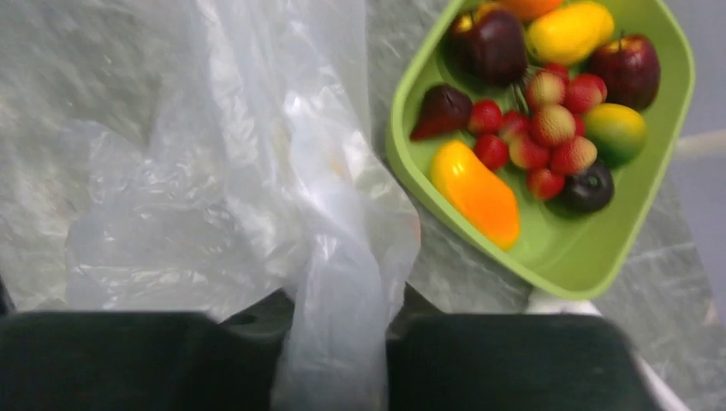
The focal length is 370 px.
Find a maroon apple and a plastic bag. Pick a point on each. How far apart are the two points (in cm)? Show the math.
Maroon apple: at (623, 60), depth ≈ 40.6 cm
Plastic bag: at (198, 193), depth ≈ 28.6 cm
Difference in the image plane ≈ 43.9 cm
Depth difference = 40.6 − 28.6 = 12.0 cm
Straight-line distance = √(difference in the image plane² + depth difference²) = √(43.9² + 12.0²) = 45.5 cm
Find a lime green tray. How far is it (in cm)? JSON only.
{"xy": [568, 254], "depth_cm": 39.7}
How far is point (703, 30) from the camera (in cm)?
42.8
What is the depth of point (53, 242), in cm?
26.9
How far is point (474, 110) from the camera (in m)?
0.372
